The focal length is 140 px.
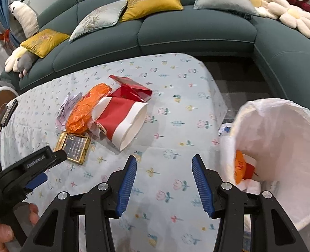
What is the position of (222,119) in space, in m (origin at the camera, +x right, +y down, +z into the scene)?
(0.224, -0.021, 0.442)

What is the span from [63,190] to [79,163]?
6.9 cm

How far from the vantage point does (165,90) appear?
0.30 meters

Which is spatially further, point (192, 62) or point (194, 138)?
point (192, 62)

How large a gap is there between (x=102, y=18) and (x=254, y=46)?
38.98 inches

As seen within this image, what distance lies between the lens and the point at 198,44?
2.180 feet

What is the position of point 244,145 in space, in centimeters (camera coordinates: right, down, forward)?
(22.9, 5.1, 31.3)

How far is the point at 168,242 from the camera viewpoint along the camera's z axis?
152 mm

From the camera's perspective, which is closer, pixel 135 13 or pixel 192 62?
pixel 192 62

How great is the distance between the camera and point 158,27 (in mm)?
646

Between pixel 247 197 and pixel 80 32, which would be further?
pixel 80 32

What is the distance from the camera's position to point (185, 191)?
0.19 meters

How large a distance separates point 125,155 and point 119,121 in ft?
0.20

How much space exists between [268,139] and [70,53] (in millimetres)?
1136

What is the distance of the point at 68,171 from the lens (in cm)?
24.2

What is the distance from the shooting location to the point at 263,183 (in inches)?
11.70

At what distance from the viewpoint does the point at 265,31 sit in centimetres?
48.3
